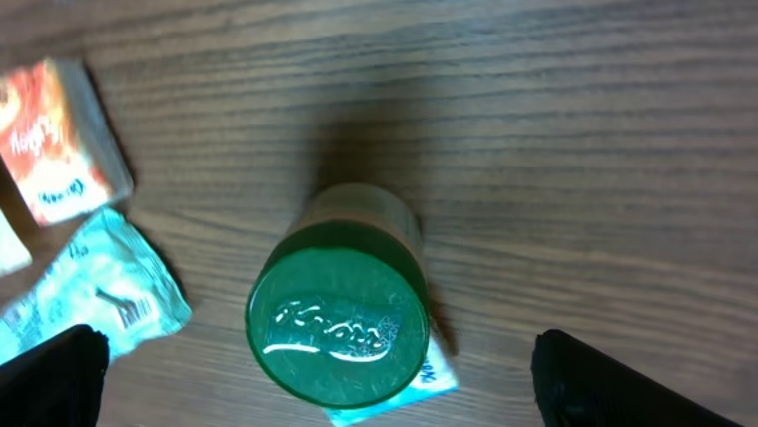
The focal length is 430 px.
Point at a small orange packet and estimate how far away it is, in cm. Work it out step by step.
Location: (40, 108)
Endpoints: (22, 68), (84, 211)
Size in the image = √((84 − 22)² + (211 − 68)²) = 156 px
True size ≈ 7.5 cm
Depth = focal length × true size ÷ size in the image = 430 × 7.5 ÷ 156 = 20.7 cm
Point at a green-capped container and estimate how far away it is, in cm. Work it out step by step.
Location: (339, 300)
Endpoints: (249, 296), (426, 296)
Size in the image = 426 − 249 = 177 px
True size ≈ 5.7 cm
Depth = focal length × true size ÷ size in the image = 430 × 5.7 ÷ 177 = 13.8 cm
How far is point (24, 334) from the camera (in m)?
0.238
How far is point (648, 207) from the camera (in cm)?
20.3
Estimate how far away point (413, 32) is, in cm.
20.0
